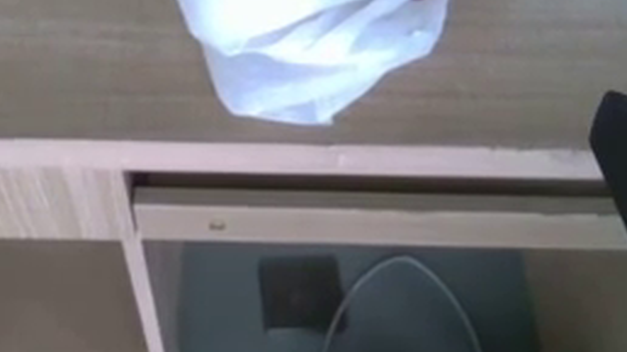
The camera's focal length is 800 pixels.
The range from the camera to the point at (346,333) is 1.101 metres.
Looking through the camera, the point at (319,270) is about 1.145 metres away.
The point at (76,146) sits 0.416 metres from the camera.
